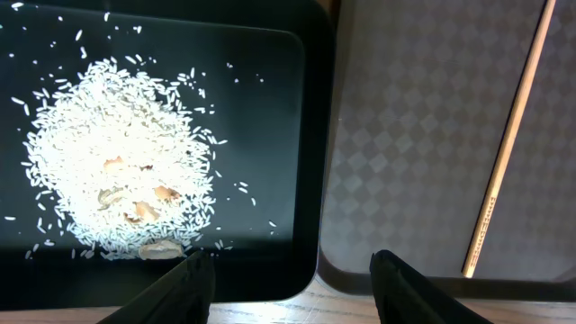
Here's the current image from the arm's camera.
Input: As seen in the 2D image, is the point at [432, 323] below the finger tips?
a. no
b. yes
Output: b
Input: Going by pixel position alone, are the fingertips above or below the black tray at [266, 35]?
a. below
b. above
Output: a
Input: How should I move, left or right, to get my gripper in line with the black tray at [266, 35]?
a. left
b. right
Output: a
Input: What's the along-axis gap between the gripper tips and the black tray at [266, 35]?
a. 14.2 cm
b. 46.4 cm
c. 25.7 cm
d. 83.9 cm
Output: a
